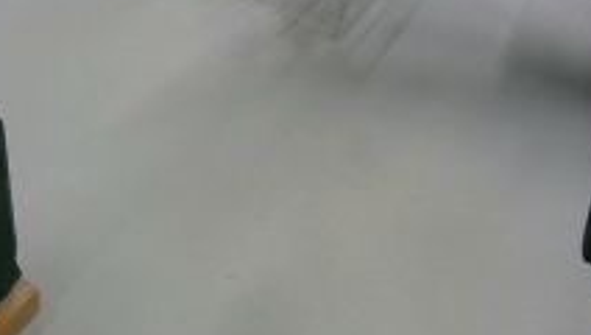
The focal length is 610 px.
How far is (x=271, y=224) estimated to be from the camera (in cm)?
27.5

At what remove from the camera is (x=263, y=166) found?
29.9 cm

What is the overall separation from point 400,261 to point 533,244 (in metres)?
0.074

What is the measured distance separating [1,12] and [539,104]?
333mm

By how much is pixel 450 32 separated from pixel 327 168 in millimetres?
182

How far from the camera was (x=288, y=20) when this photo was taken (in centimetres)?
39.5

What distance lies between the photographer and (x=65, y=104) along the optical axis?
0.295 m

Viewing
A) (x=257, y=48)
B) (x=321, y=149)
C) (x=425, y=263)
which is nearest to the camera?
(x=425, y=263)

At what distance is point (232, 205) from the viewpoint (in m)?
0.277

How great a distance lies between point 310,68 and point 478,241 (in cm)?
13.9

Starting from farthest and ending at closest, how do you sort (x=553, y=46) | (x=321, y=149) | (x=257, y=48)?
(x=553, y=46) > (x=257, y=48) > (x=321, y=149)

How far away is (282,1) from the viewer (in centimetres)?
40.7

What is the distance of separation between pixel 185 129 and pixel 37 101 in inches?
2.96

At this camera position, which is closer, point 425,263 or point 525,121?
point 425,263

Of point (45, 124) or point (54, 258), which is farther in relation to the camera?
point (45, 124)

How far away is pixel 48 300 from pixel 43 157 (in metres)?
0.074

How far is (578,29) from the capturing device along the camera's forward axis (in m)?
0.477

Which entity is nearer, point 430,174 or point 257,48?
point 430,174

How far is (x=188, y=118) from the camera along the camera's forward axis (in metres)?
0.309

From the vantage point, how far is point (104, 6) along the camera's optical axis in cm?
36.0

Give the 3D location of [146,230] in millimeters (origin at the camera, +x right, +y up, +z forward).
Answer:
(-64, -27, 257)

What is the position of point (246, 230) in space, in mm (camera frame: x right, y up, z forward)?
(-22, -27, 270)

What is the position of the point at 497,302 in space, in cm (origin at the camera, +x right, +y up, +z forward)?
(8.7, -5.8, 27.7)
